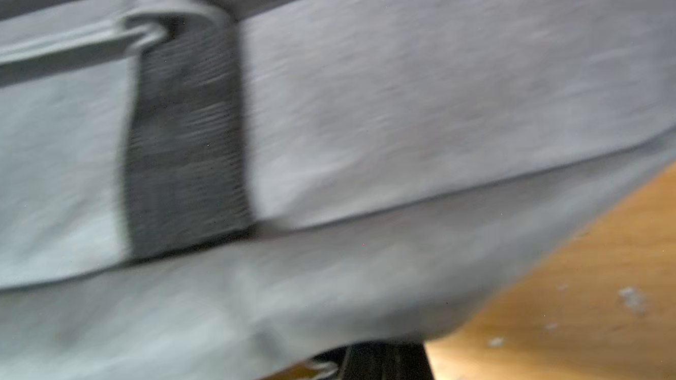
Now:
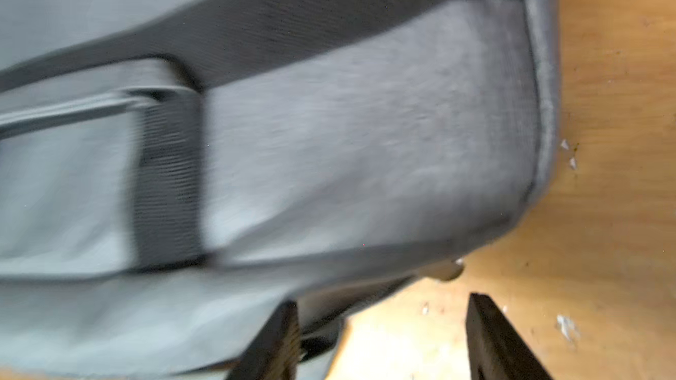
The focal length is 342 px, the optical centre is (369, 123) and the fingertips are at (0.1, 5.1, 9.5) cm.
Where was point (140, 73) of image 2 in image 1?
out of view
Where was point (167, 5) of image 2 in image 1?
out of view
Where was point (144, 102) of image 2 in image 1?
[154, 36]
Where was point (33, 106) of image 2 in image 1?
out of view
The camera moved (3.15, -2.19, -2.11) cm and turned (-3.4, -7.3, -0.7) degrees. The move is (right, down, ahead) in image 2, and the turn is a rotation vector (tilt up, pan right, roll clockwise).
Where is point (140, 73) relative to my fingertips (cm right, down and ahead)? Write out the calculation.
Match in image 1: out of view, so can't triangulate
Depth: about 13.8 cm
Right of the camera = (x - centre x) * depth / focal length = (140 - 369) * 13.8 / 342 = -9.2 cm
Down from the camera = (y - centre y) * depth / focal length = (73 - 123) * 13.8 / 342 = -2.0 cm
From the fingertips = (right, down, depth) - fingertips = (-9.2, -2.0, 13.8) - (0.1, 5.1, 9.5) = (-9.3, -7.1, 4.3) cm
Would the fingertips close on that exact spot? no
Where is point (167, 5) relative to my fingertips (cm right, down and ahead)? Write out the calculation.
Match in image 1: out of view, so can't triangulate
Depth: about 14.4 cm
Right of the camera: about -8.5 cm
Down from the camera: about -4.6 cm
From the fingertips = (right, down, depth) - fingertips = (-8.5, -4.6, 14.4) - (0.1, 5.1, 9.5) = (-8.6, -9.7, 4.9) cm
Would the fingertips close on that exact spot? no
